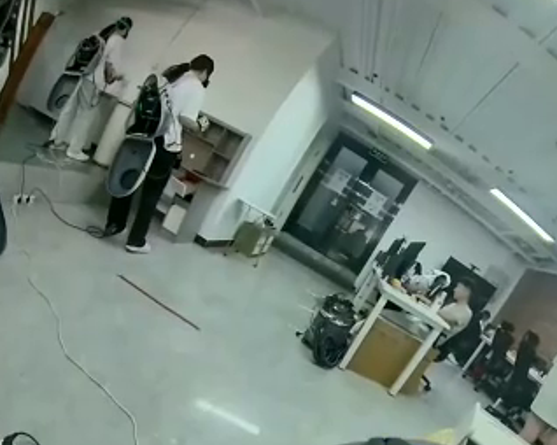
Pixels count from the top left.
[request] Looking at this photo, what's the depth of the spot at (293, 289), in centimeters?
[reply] 326.2 cm
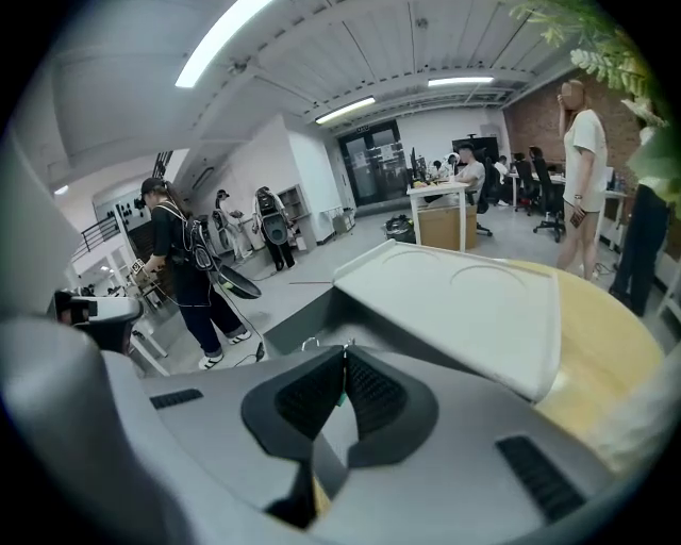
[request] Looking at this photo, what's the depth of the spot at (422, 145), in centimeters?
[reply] 330.4 cm
